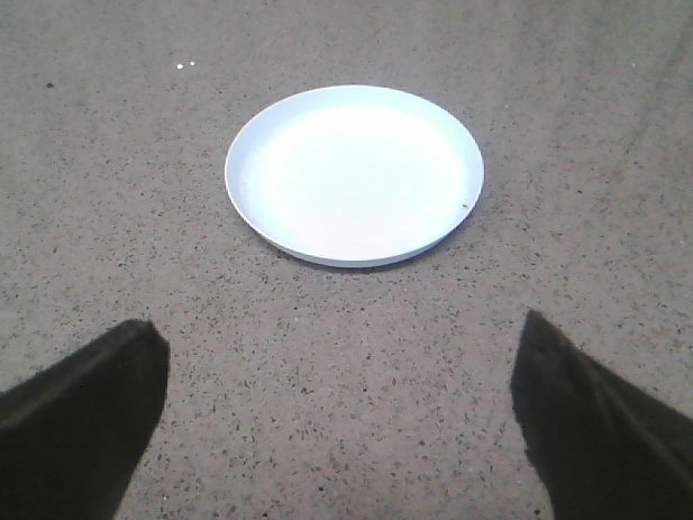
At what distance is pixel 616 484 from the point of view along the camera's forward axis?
0.078 m

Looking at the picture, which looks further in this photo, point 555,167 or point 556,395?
point 555,167

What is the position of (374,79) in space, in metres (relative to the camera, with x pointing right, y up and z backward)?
(0.025, 0.163, -0.492)

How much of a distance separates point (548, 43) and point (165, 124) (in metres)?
0.361

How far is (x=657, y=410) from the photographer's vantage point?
0.254 feet

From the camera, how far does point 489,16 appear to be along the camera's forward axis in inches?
21.84

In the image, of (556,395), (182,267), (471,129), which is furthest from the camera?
(471,129)

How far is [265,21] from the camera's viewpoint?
0.556 meters

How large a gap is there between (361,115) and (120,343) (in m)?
0.381

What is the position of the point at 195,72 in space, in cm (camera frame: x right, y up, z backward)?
(-13.8, 17.2, -50.1)

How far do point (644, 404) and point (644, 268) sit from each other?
1.018 feet

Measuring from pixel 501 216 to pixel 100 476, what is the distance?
0.339 m

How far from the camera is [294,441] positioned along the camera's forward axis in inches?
11.36

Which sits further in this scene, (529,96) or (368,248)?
(529,96)

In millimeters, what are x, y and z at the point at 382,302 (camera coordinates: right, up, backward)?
(22, -26, -342)

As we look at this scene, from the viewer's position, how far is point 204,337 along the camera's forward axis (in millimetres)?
328

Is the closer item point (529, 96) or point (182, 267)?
point (182, 267)

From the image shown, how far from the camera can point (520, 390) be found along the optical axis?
10.8 centimetres

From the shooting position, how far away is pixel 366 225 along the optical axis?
381 millimetres

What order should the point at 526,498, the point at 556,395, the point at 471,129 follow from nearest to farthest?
1. the point at 556,395
2. the point at 526,498
3. the point at 471,129

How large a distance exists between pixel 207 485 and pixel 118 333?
0.206m

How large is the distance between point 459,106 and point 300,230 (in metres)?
0.191

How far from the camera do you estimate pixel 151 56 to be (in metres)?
0.519
